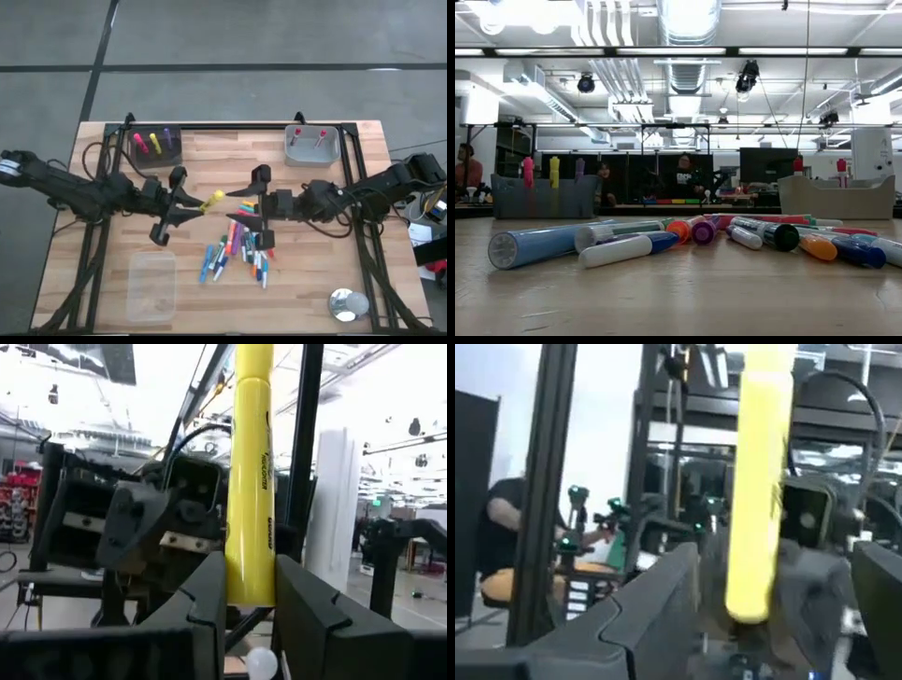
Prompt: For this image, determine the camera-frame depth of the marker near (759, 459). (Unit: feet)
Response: About 0.4 feet

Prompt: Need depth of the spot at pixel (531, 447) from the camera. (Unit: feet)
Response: About 1.8 feet

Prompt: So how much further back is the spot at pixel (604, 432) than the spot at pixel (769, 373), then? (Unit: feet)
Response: About 11.4 feet

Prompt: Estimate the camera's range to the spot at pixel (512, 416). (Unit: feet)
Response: About 12.2 feet

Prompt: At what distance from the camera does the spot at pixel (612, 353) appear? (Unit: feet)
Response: About 11.6 feet

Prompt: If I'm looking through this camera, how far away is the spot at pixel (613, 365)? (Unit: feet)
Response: About 11.7 feet

